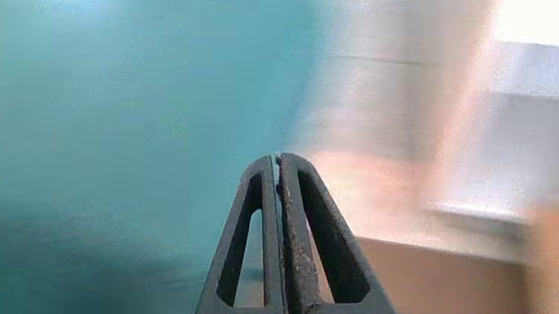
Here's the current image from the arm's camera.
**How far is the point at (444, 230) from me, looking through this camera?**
94.1 centimeters.

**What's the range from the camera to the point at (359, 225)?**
96.0 centimeters.

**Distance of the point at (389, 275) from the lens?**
88.0 centimeters.

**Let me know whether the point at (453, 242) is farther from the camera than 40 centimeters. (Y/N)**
Y.

